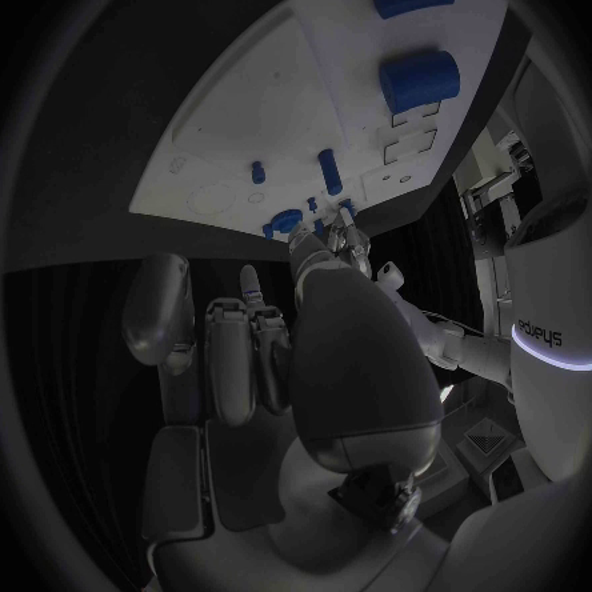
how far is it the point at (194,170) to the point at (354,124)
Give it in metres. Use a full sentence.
The segment joining the point at (194,170) and the point at (354,124) has a length of 0.167 m.
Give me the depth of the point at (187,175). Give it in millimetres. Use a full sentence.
The point at (187,175) sits 147 mm from the camera.
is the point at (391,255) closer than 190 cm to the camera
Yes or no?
Yes
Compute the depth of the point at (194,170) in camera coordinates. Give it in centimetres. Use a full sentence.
In this image, the depth of the point at (194,170) is roughly 14.5 cm.
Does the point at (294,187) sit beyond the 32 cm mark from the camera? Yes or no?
No
